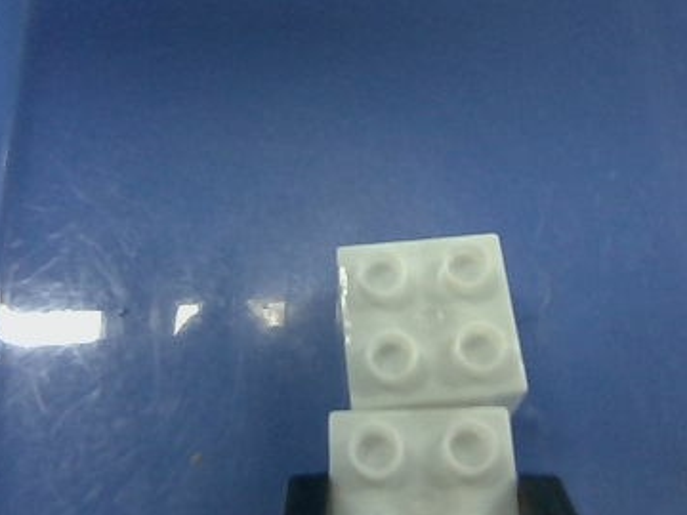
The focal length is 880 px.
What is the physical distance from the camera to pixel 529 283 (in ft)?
0.619

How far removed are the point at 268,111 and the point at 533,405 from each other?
9.1cm

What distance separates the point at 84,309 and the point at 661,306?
0.122 meters

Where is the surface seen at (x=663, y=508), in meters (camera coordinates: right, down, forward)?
(0.061, 0.048, 0.169)

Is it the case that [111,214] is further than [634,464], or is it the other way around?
[111,214]

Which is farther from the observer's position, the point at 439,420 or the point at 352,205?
the point at 352,205

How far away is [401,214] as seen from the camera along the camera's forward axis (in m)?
0.196

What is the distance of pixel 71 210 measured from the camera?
198 mm

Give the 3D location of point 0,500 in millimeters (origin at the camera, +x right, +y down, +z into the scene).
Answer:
(-65, 46, 172)

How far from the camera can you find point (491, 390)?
0.516ft

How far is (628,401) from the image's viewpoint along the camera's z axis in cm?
17.8

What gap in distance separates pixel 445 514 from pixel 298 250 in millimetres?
69

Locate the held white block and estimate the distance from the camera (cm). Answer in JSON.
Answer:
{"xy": [426, 487], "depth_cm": 14.9}

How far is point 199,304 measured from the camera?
0.188m

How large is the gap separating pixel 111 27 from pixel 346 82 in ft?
0.201

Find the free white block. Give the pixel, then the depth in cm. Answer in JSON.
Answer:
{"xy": [432, 332], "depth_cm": 16.2}

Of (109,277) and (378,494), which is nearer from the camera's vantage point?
(378,494)

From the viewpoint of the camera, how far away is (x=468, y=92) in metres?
0.210

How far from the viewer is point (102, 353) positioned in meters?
0.184
